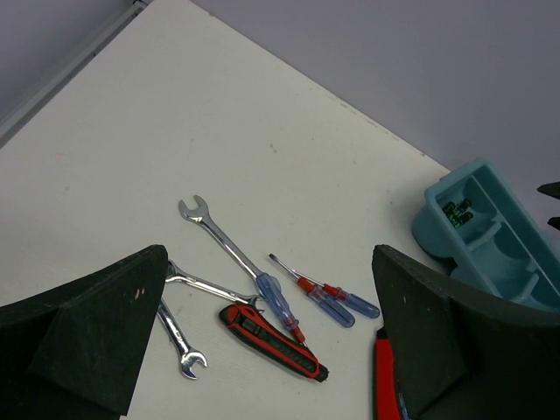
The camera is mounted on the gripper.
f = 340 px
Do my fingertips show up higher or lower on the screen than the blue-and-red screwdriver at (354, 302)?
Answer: higher
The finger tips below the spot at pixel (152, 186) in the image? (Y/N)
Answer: Y
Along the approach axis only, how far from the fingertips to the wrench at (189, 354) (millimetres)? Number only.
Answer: 37
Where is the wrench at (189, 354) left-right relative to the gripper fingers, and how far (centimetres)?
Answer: left by 9.8
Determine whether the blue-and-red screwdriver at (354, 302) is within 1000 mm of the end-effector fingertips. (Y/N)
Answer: Y
